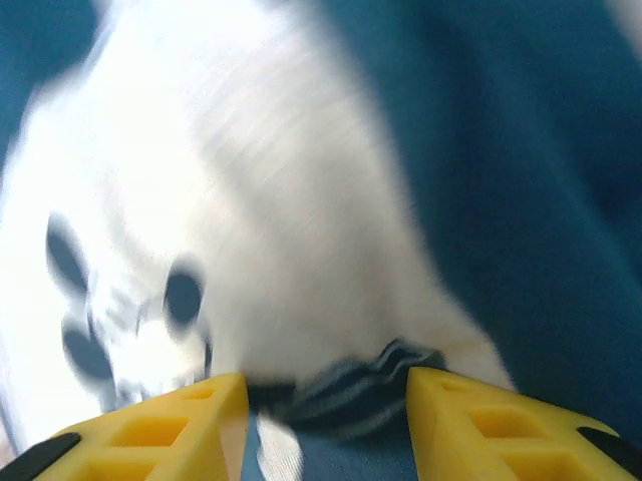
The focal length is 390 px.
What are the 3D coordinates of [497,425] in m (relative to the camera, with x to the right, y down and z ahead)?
(0.033, 0.034, 0.072)

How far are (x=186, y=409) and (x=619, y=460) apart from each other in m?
0.070

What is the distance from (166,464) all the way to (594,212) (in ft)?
0.267

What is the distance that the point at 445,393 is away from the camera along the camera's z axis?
76mm

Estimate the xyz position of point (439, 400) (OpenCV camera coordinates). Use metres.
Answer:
(0.022, 0.030, 0.074)

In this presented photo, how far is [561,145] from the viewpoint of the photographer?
0.226ft

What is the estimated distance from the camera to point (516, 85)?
69 mm

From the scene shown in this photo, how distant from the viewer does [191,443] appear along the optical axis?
6.2 centimetres

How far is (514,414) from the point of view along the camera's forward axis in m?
0.071

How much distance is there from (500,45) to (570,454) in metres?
0.067

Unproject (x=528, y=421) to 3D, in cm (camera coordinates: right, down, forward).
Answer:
(3.6, 3.2, 6.8)

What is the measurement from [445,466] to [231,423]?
0.139ft

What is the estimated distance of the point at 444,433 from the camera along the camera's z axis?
68 mm

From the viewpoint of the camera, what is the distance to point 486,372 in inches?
3.30

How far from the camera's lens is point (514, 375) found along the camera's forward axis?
3.20 inches

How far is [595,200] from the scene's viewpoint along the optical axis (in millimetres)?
69
